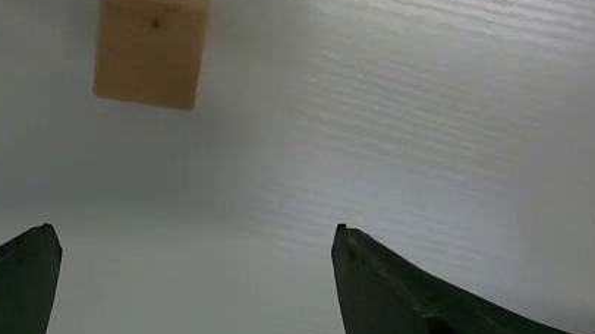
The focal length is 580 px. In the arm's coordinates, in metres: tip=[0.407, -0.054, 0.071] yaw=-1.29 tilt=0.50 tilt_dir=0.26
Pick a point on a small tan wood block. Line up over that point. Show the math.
Small tan wood block: at (153, 25)
Going straight down, the gripper lands at: (198, 155)
Offset right in the image: about -0.011 m
Offset up in the image: about 0.050 m
Image right, in the arm's axes = (cos(yaw), sin(yaw)) = (cos(-1.29), sin(-1.29)) = (0.277, -0.961)
Image up, in the arm's axes = (-sin(yaw), cos(yaw)) = (0.961, 0.277)
Move = offset right * image right + offset up * image up = -0.011 * (0.277, -0.961) + 0.050 * (0.961, 0.277) = (0.045, 0.024) m
New position = tip + move = (0.407, -0.054) + (0.045, 0.024) = (0.452, -0.030) m
Length of the move = sqrt(0.045^2 + 0.024^2) = 0.051 m
Lined up before moving (within 0.02 m)? 0.051 >= 0.02, so no
